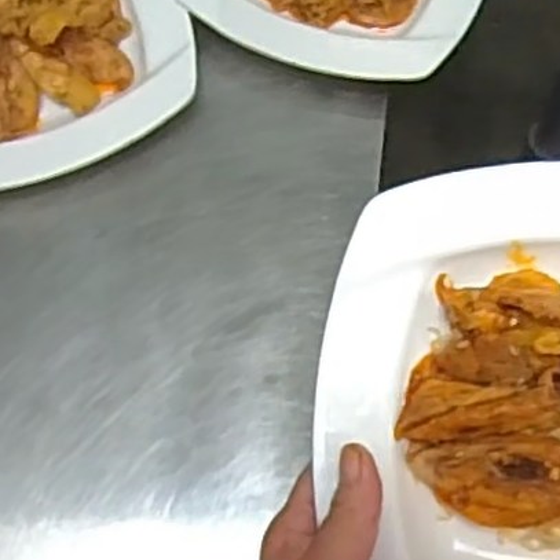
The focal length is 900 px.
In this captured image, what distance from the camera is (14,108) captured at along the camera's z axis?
0.570 metres

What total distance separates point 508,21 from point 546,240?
4.126ft

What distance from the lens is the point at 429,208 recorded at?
0.366 metres

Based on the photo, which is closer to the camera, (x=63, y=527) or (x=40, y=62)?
(x=63, y=527)

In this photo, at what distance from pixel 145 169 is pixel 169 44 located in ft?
0.269

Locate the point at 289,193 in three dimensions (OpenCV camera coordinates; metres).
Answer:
(0.007, -0.055, 0.572)

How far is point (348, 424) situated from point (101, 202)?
0.282 metres

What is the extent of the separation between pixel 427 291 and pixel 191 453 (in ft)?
0.705

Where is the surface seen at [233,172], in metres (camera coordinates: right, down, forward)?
(-0.029, -0.069, 0.580)

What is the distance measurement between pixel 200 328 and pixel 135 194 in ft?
0.325

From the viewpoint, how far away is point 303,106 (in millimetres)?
583

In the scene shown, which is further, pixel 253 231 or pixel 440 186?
pixel 253 231

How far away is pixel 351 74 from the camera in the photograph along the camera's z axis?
57.4 centimetres

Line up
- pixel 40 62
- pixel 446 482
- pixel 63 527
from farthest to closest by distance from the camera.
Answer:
pixel 40 62, pixel 63 527, pixel 446 482

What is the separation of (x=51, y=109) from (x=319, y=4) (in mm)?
183

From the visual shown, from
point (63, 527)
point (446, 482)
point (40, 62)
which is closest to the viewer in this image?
point (446, 482)

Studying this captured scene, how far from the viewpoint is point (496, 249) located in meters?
0.369

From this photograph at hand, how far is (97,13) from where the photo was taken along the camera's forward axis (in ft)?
1.893

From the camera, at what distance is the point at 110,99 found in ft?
1.909

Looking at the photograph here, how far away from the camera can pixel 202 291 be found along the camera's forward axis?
0.557 metres

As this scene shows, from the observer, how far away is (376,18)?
0.593m

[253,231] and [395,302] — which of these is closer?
[395,302]

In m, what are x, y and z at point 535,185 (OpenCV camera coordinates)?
(0.105, -0.039, 0.361)
